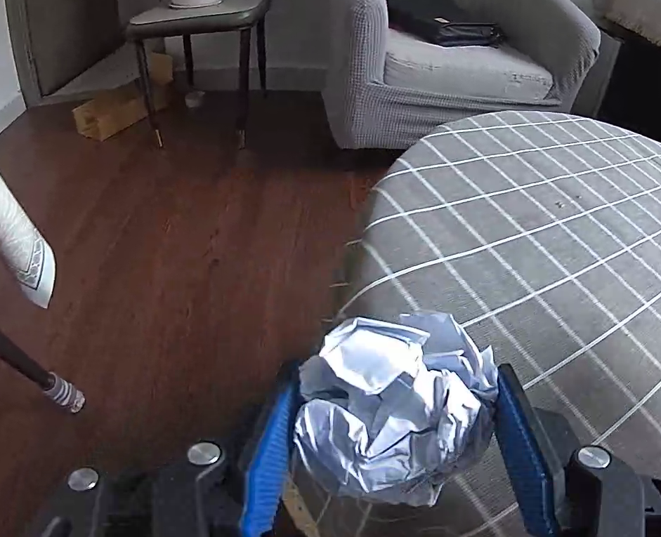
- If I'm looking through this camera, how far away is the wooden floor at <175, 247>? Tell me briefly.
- Looks like 988 mm.
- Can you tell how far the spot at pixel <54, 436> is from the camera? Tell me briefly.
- 638 mm, roughly.
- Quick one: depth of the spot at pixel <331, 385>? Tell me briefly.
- I'd estimate 104 mm.
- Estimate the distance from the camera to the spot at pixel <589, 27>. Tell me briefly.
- 850 mm, roughly.
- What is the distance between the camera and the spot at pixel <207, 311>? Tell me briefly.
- Somewhere near 856 mm.
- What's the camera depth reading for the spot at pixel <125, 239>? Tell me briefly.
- 1009 mm or so.
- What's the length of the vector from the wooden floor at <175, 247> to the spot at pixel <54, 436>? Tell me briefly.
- Roughly 520 mm.
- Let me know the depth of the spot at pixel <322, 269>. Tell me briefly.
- Roughly 942 mm.
